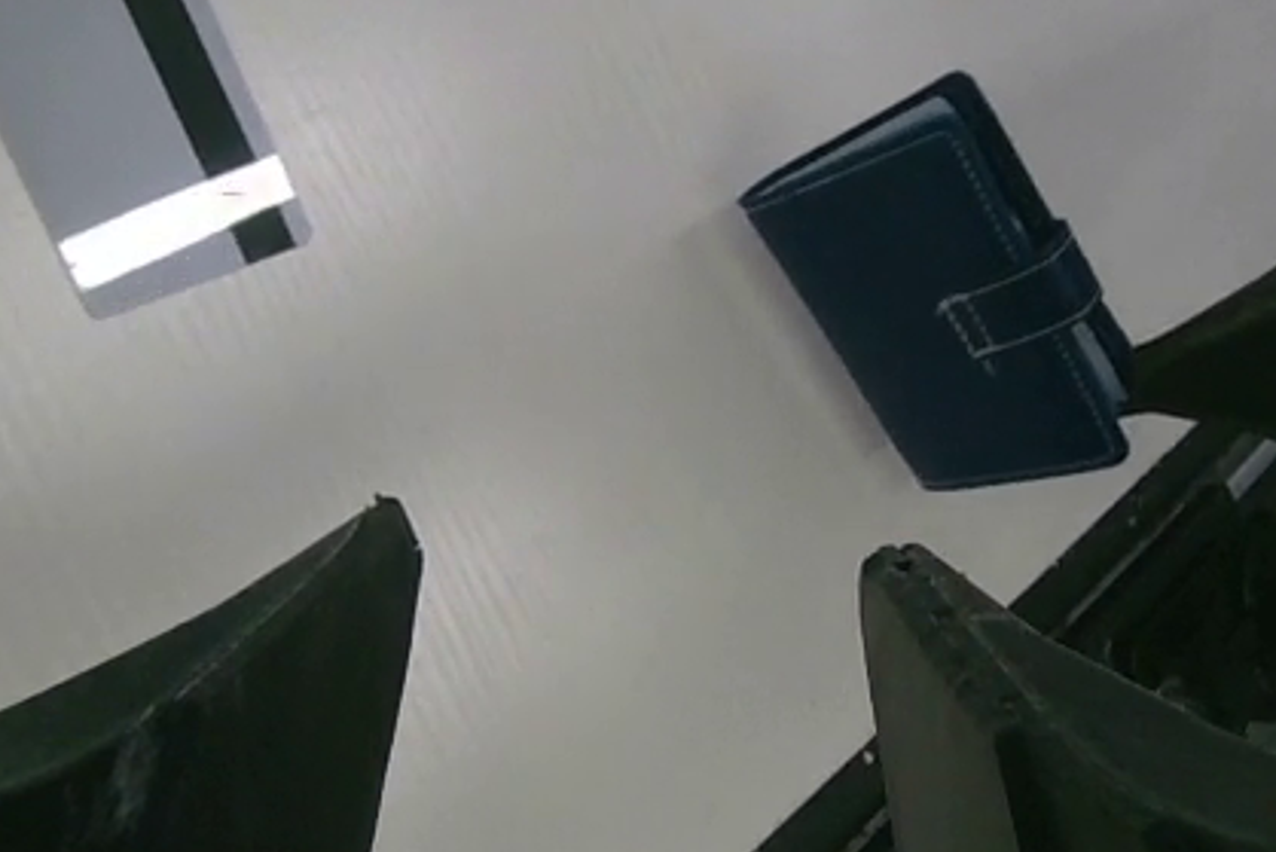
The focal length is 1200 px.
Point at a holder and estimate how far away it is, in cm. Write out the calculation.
Location: (944, 276)
Edges: (849, 131), (1068, 474)
Apparent size = √((1068 - 849)² + (474 - 131)²) = 407 px
True size ≈ 11.0 cm
Depth = focal length × true size / apparent size = 1200 × 11.0 / 407 = 32.4 cm
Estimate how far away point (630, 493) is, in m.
0.328
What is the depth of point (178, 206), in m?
0.264
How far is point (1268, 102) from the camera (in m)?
0.557
